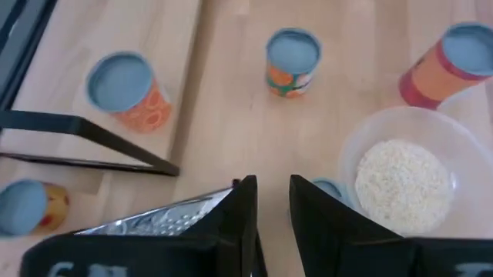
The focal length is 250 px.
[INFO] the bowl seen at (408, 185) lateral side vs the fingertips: Right.
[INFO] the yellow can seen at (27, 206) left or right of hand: Left.
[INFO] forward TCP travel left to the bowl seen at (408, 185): 15.1 centimeters.
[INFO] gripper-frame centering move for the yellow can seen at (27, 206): 25.4 centimeters left, then 10.5 centimeters down.
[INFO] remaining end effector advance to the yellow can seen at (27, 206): 13.3 centimeters.
